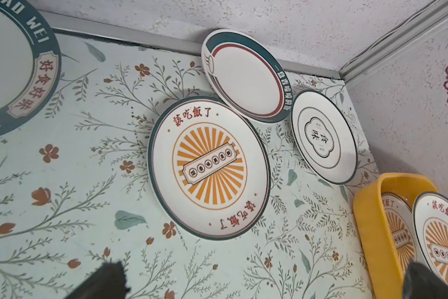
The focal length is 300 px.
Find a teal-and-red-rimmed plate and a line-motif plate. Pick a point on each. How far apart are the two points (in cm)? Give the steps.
Teal-and-red-rimmed plate: at (245, 73), depth ≈ 51.4 cm
Line-motif plate: at (209, 169), depth ≈ 39.4 cm
Difference across the image ≈ 13.9 cm
Depth difference = 51.4 - 39.4 = 12.0 cm
Distance = √(difference across the image² + depth difference²) = √(13.9² + 12.0²) = 18.4 cm
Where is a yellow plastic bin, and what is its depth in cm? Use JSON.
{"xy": [407, 186], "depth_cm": 59.6}
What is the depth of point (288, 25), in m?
0.563
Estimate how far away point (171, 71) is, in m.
0.427
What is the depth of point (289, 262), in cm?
41.6
